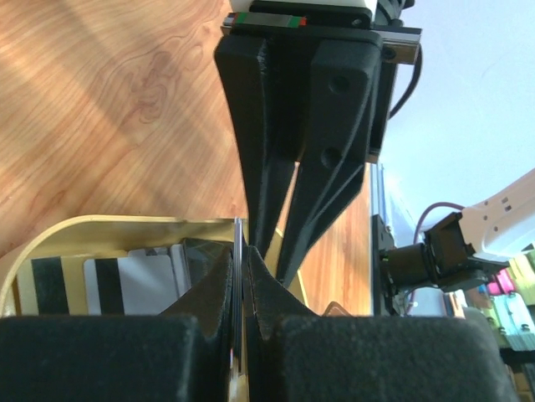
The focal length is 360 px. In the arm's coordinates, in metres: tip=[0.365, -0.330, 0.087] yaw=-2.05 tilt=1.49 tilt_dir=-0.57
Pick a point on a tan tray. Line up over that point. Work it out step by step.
Tan tray: at (92, 236)
Going straight down, the gripper lands at: (141, 286)
Error right in the image ≈ -0.039 m
Error up in the image ≈ 0.007 m
Image right, in the arm's axes = (cos(yaw), sin(yaw)) = (cos(-2.05), sin(-2.05)) = (-0.461, -0.887)
Image up, in the arm's axes = (-sin(yaw), cos(yaw)) = (0.887, -0.461)
Move = error right * image right + error up * image up = -0.039 * (-0.461, -0.887) + 0.007 * (0.887, -0.461) = (0.024, 0.031) m
Goal = tip + move = (0.365, -0.330) + (0.024, 0.031) = (0.389, -0.299) m
Length of the move = sqrt(0.024^2 + 0.031^2) = 0.039 m
Lined up before the move (within 0.02 m)? 0.039 >= 0.02, so no
